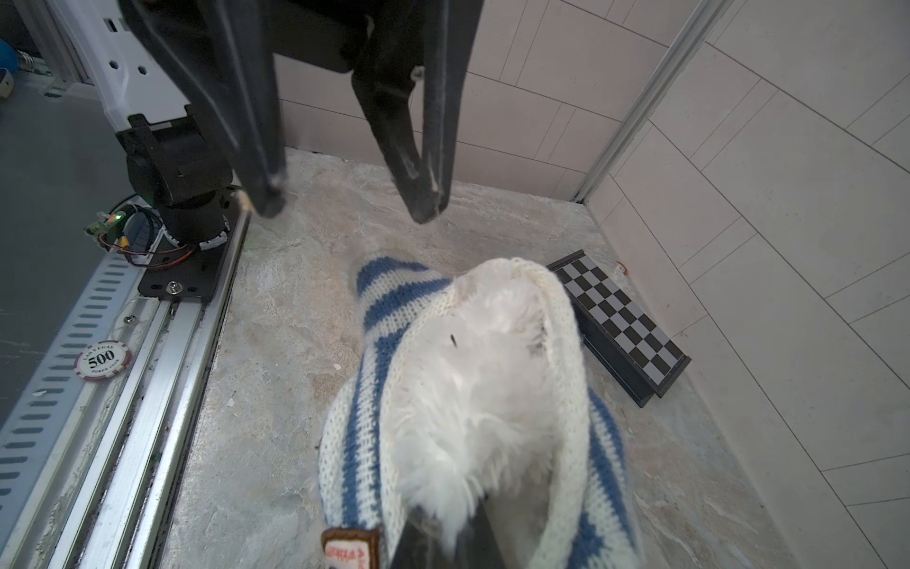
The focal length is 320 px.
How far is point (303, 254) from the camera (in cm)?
46.2
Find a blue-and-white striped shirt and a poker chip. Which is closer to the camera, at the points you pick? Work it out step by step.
Blue-and-white striped shirt: at (389, 295), depth ≈ 12.6 cm
Poker chip: at (103, 359), depth ≈ 31.1 cm
Compare the depths: 12.6 < 31.1
Answer: blue-and-white striped shirt
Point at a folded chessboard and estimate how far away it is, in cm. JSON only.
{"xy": [619, 321], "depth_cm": 52.4}
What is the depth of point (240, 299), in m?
0.40
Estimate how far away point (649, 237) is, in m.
0.66
